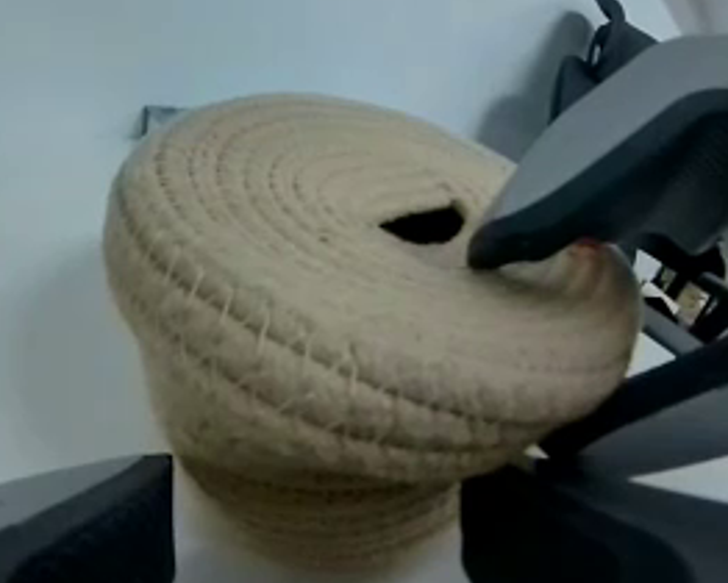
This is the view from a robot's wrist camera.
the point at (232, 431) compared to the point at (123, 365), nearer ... the point at (232, 431)
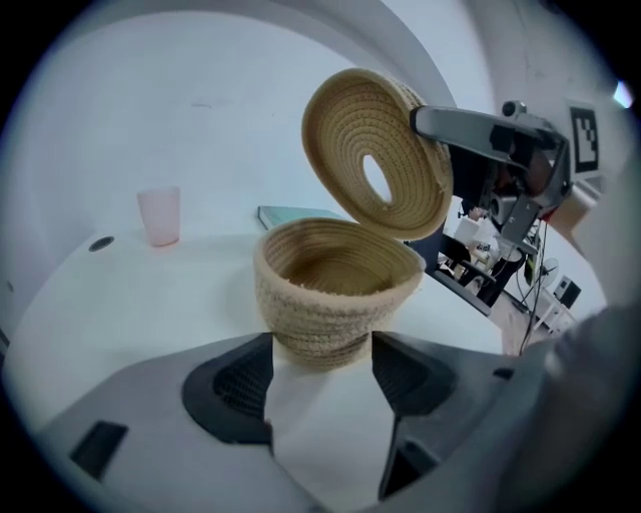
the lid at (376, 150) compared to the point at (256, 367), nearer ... the point at (256, 367)
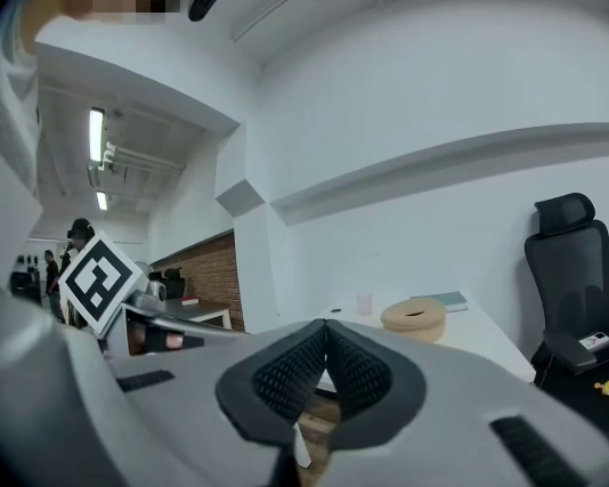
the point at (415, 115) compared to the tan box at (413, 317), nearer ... the tan box at (413, 317)
